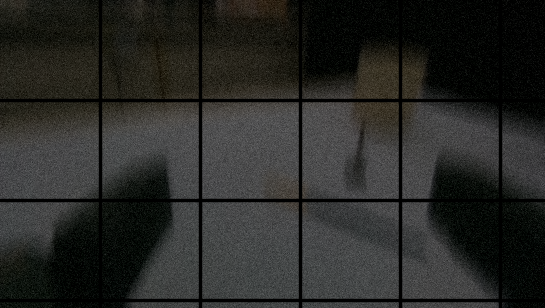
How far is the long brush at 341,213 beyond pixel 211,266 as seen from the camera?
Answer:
It's 5.4 cm farther away.
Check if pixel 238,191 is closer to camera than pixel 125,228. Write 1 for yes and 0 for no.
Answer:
0
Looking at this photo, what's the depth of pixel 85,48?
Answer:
It's about 120.8 cm away.
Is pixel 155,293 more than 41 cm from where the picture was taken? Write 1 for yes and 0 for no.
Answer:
0
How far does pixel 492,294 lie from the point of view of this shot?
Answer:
Approximately 19.9 cm.
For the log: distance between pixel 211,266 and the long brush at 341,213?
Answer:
That's roughly 12.5 cm.
